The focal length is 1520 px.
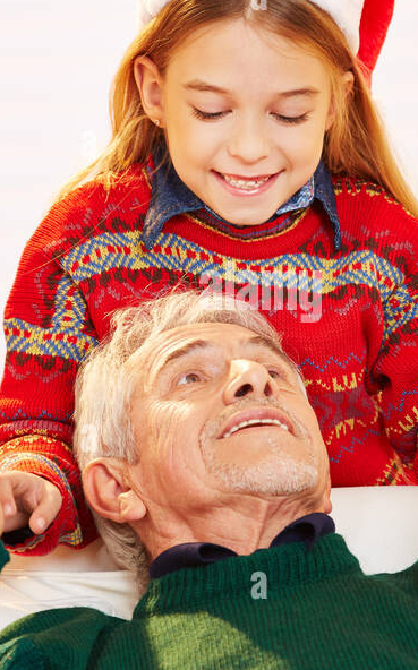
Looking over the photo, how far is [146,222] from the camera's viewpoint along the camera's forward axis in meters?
2.00

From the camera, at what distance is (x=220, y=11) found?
195cm

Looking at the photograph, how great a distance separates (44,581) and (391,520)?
42cm

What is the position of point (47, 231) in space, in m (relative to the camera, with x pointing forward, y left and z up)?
(2.03, 0.21, 0.14)

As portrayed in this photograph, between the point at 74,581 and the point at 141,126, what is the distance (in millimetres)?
680

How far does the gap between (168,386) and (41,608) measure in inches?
11.5

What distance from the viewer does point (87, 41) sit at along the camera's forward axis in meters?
3.33

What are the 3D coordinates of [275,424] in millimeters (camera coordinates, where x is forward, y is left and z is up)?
(1585, -70, -94)

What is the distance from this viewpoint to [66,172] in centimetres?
332

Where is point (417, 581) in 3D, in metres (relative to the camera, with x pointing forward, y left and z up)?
(1.53, -0.21, -0.25)

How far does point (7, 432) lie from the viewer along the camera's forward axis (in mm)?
1894

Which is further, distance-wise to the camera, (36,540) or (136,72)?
(136,72)

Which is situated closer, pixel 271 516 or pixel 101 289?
pixel 271 516

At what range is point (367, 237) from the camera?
6.70ft

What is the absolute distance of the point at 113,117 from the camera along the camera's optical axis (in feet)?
7.09

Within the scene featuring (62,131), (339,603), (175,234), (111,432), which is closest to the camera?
(339,603)

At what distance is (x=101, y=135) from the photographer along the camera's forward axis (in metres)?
3.32

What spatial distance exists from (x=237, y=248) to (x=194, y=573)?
61 centimetres

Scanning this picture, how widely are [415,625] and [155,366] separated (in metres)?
0.43

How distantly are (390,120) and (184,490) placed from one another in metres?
1.90

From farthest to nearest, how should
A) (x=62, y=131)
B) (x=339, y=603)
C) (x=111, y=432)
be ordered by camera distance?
(x=62, y=131), (x=111, y=432), (x=339, y=603)

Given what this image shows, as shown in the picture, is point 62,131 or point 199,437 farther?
point 62,131

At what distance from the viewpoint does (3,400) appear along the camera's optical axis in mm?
1952
